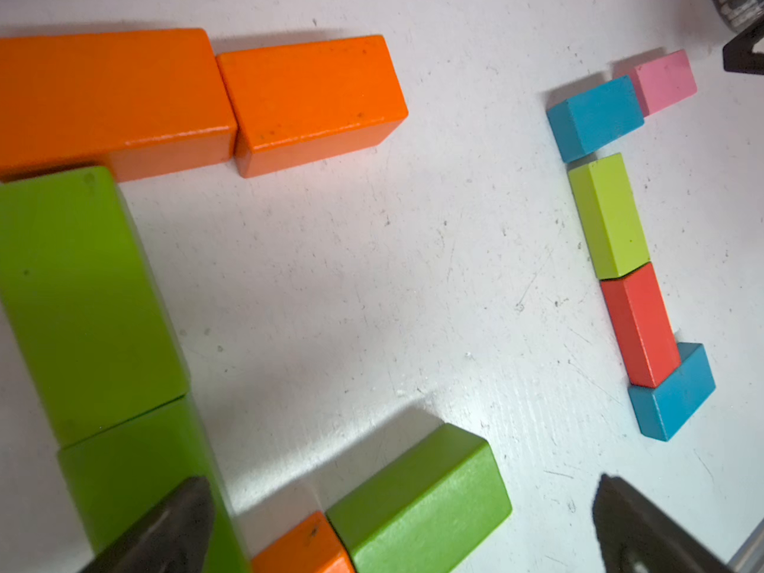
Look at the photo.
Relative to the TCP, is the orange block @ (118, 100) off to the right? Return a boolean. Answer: false
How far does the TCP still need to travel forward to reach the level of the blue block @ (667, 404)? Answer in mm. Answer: Something like 104 mm.
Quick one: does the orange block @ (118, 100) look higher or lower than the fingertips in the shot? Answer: In the shot, the orange block @ (118, 100) appears higher than the fingertips.
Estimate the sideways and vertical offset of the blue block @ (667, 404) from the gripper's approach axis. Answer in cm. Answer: The in-plane displacement from the gripper axis to the blue block @ (667, 404) amounts to 14.9 cm to the right and 7.1 cm down.
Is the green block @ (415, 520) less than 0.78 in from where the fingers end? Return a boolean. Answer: false
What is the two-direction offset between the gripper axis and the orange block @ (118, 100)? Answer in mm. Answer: It's 73 mm to the left and 80 mm up in the gripper's frame.
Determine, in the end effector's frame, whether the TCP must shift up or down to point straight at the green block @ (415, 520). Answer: To aim directly at the green block @ (415, 520), the end effector must shift, in its own frame, down.
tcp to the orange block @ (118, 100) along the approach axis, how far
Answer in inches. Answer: 1.9 in.
